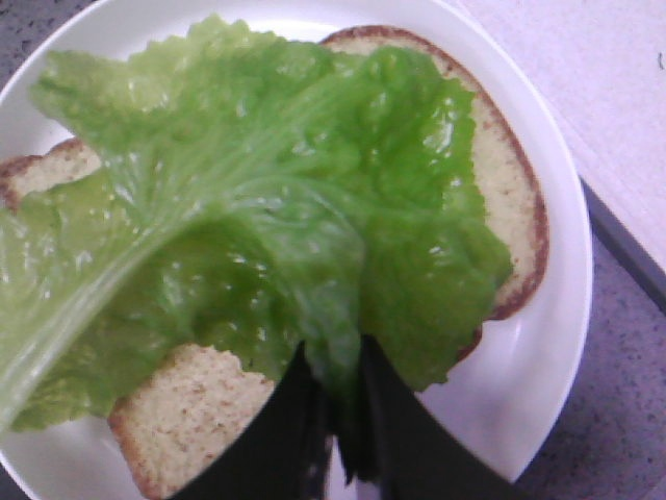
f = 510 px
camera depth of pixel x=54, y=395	12.1 centimetres
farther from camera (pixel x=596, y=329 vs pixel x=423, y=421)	pixel x=596, y=329
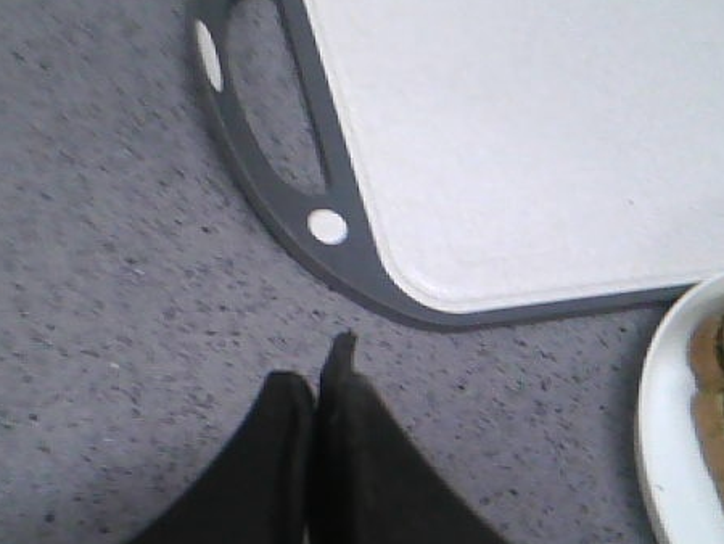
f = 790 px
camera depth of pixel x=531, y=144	36.5 centimetres
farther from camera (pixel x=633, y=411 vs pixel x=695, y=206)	pixel x=695, y=206
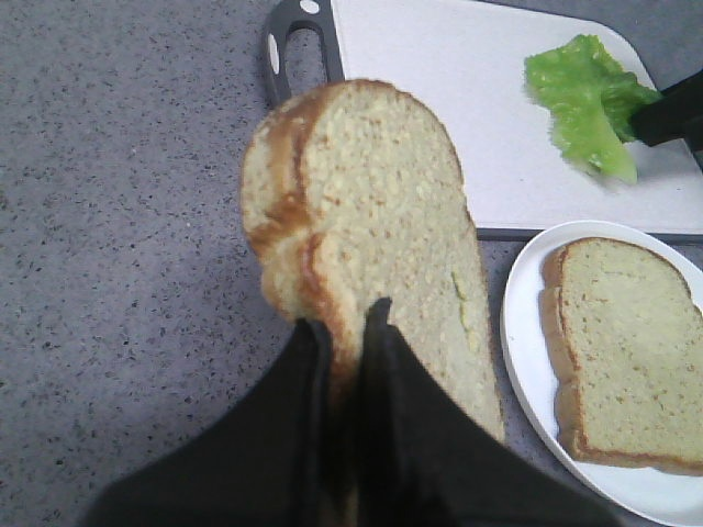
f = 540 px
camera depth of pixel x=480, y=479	6.5 centimetres
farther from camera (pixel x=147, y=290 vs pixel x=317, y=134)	pixel x=147, y=290
